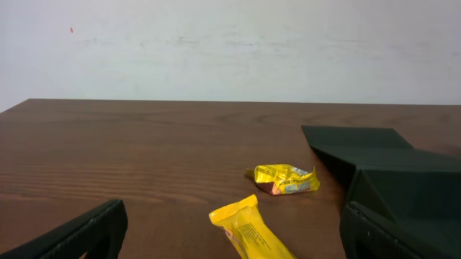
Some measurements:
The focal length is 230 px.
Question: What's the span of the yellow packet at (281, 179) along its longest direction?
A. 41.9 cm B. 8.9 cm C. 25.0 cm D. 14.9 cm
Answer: B.

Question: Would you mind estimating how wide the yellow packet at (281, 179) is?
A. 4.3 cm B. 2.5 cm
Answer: A.

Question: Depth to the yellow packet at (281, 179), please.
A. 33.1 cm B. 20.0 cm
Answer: A.

